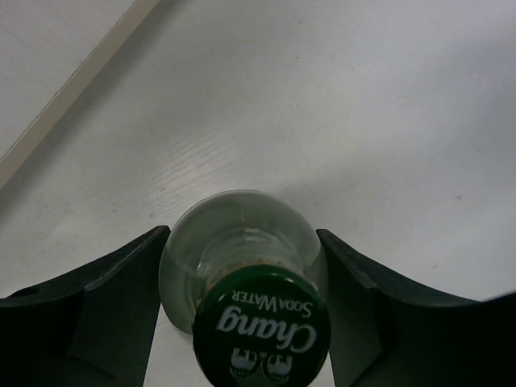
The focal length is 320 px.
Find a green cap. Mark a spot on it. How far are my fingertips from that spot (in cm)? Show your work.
Where the fingertips would meet: at (242, 234), depth ~ 14.9 cm
Green cap: at (262, 320), depth ~ 7.0 cm
Ahead = object depth - fingertip depth = 7.0 - 14.9 = -7.9 cm
Right of the fingertips ~ 0.7 cm
Down from the fingertips ~ 1.0 cm
Total distance = sqrt(ahead**2 + right**2 + down**2) = sqrt((-7.9)**2 + 0.7**2 + 1.0**2) = 8.0 cm
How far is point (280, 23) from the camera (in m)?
0.228
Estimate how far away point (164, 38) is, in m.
0.217
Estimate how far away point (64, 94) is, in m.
0.155
